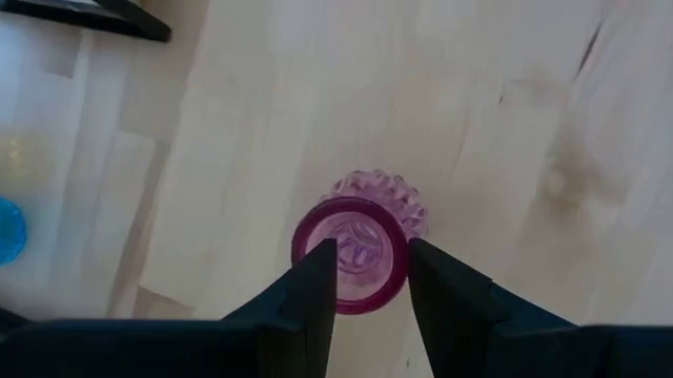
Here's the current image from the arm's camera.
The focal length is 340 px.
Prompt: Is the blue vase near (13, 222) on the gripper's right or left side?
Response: left

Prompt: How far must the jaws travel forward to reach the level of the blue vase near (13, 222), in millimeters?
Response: 135 millimeters

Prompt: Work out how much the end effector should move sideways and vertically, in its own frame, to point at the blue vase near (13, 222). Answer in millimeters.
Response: 258 millimeters left, 53 millimeters down

